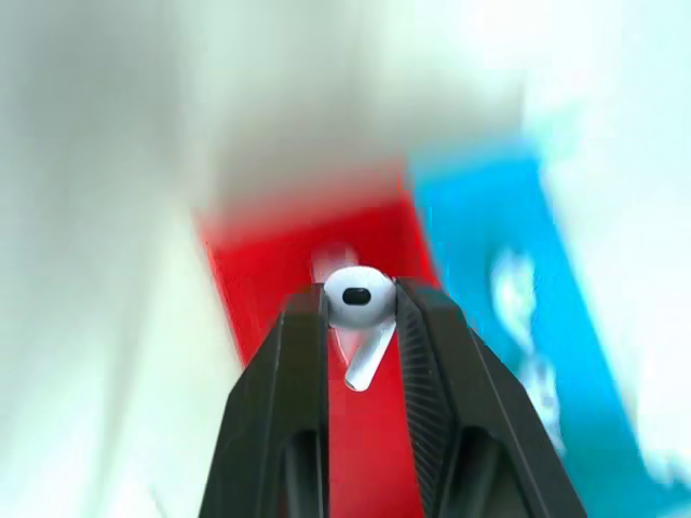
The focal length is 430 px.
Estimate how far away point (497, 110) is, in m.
0.229
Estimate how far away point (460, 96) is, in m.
0.226
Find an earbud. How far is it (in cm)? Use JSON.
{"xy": [361, 294], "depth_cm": 9.7}
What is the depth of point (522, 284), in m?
0.206
